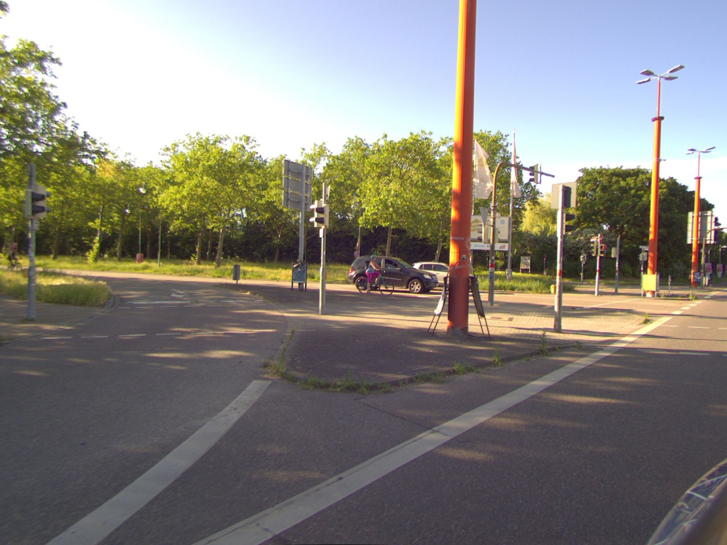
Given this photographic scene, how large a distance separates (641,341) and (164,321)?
10510 millimetres

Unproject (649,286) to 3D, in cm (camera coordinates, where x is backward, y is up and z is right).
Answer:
(-2731, -80, 1667)

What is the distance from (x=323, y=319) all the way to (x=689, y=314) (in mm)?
12483

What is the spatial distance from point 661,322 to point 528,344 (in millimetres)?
6936

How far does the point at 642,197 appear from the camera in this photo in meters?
52.2

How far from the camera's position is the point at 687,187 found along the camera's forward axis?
187 ft

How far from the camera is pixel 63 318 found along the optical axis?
10472 millimetres

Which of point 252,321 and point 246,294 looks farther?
point 246,294

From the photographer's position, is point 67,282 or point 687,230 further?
point 687,230

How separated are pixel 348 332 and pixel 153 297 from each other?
9396 mm

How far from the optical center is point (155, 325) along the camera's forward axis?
31.7 ft

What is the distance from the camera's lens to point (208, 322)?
1034cm

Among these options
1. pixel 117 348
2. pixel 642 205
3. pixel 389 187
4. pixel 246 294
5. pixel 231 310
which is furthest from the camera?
pixel 642 205

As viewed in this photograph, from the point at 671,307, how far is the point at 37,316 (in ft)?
68.6

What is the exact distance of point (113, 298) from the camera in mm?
14810

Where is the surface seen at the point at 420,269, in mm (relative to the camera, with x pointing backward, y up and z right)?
(-22518, 144, 2788)

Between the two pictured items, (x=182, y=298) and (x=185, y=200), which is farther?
(x=185, y=200)

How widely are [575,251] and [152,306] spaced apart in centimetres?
5413

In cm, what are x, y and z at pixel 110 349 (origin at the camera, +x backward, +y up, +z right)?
(-720, -122, -416)

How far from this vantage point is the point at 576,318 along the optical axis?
45.0 ft

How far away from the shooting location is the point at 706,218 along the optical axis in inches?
1737

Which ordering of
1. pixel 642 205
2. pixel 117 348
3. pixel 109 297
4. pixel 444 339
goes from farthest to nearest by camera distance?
pixel 642 205
pixel 109 297
pixel 444 339
pixel 117 348

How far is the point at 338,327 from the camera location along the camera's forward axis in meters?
10.1
